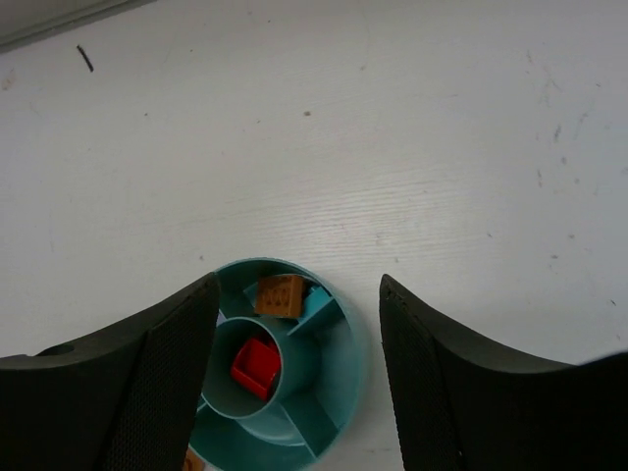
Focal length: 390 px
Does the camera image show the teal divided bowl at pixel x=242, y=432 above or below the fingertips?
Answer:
below
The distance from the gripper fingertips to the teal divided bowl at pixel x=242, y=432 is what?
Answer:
22.4 centimetres
